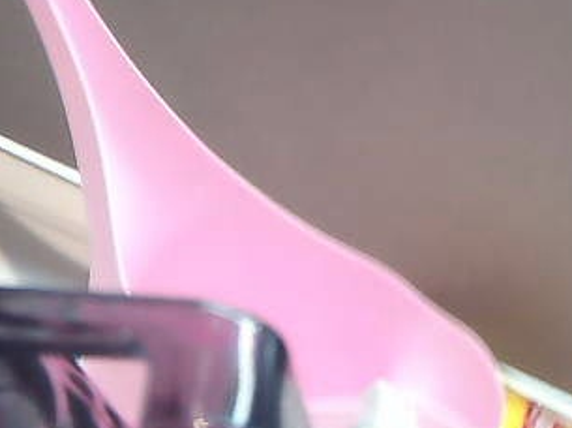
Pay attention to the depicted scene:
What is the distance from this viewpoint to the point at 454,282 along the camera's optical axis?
62.8 cm

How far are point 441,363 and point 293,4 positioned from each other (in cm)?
24.5

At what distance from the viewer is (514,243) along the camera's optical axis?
59.1cm

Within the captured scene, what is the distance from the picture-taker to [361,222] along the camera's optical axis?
0.618m

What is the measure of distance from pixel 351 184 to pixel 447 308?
129 mm

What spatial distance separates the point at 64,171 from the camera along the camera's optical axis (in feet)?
2.251

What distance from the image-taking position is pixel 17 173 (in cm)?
67.9

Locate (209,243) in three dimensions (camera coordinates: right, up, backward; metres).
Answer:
(-0.038, -0.014, -0.445)

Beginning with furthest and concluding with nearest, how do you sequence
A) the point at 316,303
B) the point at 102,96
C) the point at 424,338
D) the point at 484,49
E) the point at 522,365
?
the point at 522,365
the point at 484,49
the point at 316,303
the point at 424,338
the point at 102,96

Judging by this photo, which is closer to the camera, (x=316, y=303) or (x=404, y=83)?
(x=316, y=303)

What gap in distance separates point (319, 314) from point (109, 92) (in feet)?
0.509

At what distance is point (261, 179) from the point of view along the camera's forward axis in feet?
2.038

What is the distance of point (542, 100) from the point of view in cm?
51.9

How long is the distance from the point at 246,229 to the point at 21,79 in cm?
26.9

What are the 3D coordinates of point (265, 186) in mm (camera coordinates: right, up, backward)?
(-15, 20, -624)

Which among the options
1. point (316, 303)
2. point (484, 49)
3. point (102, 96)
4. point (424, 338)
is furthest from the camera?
point (484, 49)

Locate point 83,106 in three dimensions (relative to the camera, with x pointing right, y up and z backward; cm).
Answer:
(-8.9, 4.8, -39.0)

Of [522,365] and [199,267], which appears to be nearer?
[199,267]

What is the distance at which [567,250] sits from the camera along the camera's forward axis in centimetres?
58.1

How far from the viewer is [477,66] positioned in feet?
1.702

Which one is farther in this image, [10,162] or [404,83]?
[10,162]

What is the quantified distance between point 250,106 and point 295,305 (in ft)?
0.588

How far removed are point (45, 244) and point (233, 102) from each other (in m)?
0.173
